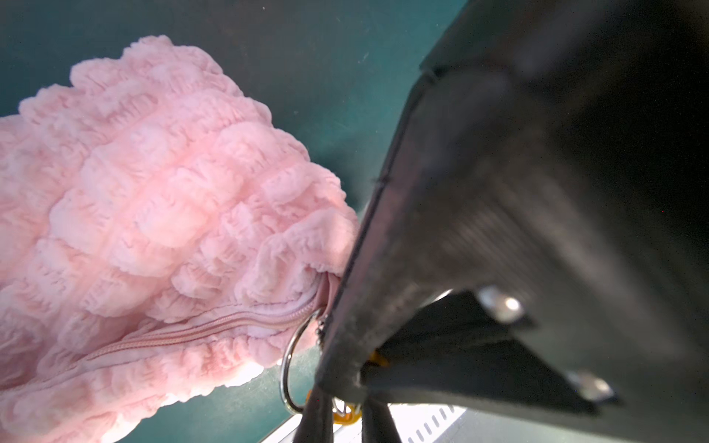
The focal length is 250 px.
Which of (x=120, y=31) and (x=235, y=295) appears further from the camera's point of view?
(x=120, y=31)

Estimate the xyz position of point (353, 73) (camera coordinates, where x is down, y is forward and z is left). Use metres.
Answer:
(-0.123, 0.201, -0.002)

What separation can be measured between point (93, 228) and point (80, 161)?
0.094 ft

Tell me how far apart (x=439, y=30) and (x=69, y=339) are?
31.3 cm

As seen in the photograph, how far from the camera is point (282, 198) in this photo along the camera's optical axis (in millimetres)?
118

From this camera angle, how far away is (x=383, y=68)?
20.8cm

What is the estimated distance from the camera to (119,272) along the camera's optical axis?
109 mm

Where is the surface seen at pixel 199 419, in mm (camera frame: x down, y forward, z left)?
(138, 197, 120)

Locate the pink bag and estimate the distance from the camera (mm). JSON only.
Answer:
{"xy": [153, 210], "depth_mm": 107}

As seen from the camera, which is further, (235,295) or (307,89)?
(307,89)

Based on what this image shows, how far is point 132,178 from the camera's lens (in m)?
0.107

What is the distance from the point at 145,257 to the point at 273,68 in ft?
0.488

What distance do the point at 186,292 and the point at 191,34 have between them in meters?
0.162

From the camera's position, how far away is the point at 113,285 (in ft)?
0.356

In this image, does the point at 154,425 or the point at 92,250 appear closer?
the point at 92,250

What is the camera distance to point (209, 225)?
11.6 centimetres

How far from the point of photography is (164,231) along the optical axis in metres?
0.108

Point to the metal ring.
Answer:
[285, 367]

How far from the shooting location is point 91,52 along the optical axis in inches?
5.97
